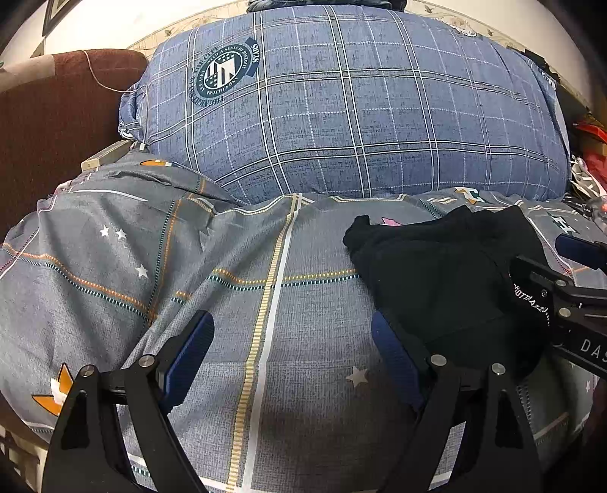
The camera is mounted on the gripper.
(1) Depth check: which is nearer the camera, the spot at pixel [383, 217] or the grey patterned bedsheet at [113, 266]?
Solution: Should be the grey patterned bedsheet at [113, 266].
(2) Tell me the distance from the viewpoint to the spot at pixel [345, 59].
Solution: 33cm.
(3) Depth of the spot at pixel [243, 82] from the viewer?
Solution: 36cm or so.
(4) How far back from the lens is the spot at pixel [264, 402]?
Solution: I'd say 14cm.
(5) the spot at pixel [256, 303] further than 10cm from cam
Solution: yes
